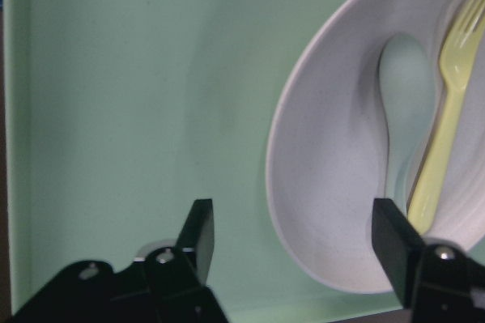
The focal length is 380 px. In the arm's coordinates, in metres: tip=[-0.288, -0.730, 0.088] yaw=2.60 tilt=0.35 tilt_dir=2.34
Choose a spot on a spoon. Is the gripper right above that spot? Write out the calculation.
Spoon: at (407, 79)
Spot straight below the gripper: (253, 167)
Gap right in the image ~ 0.088 m
Gap up in the image ~ 0.045 m
Image right, in the arm's axes = (cos(yaw), sin(yaw)) = (cos(2.60), sin(2.60)) = (-0.857, 0.516)
Image up, in the arm's axes = (-sin(yaw), cos(yaw)) = (-0.516, -0.857)
Move = gap right * image right + gap up * image up = 0.088 * (-0.857, 0.516) + 0.045 * (-0.516, -0.857) = (-0.099, 0.007) m
Goal = tip + move = (-0.288, -0.730) + (-0.099, 0.007) = (-0.387, -0.723) m
Length of the move = sqrt((-0.099)**2 + 0.007**2) = 0.099 m
Lined up (within 0.02 m)? 0.099 >= 0.02, so no
